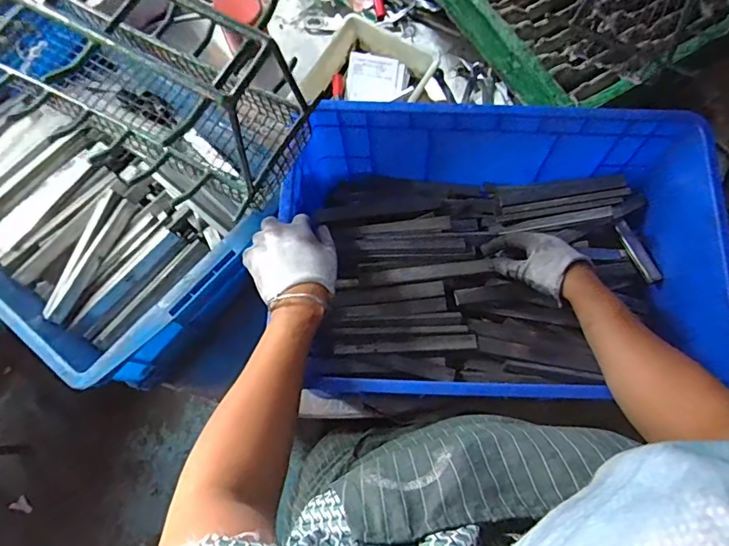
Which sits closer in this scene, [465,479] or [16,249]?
[465,479]

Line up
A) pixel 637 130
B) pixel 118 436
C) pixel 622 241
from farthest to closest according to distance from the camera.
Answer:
pixel 118 436 > pixel 622 241 > pixel 637 130

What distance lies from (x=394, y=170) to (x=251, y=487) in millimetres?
500

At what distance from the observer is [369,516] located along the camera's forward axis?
0.262 meters

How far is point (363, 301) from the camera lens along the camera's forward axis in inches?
24.58

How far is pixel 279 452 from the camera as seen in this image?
43.2cm

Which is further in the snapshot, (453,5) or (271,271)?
(453,5)

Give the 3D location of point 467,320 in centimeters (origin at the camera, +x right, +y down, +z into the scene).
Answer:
(13.5, 6.2, 62.5)

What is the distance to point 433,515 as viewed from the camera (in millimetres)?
253

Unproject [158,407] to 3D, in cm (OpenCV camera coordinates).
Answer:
(-53.1, 35.2, 131.3)

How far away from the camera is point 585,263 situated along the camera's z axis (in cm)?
53.0

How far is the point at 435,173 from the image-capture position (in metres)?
0.745

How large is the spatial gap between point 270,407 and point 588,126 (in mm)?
498

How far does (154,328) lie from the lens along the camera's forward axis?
1.920ft

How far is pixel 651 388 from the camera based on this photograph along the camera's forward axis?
439 mm

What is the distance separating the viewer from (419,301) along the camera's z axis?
2.047 feet

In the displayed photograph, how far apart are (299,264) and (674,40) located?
2.417 ft

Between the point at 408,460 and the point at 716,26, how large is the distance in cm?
87.1

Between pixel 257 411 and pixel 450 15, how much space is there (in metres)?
0.737

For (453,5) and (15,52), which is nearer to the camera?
(15,52)

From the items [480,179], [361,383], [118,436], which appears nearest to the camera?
[361,383]

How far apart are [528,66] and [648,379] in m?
0.506

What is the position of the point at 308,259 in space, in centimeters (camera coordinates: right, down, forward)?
(-5.7, -1.3, 52.4)
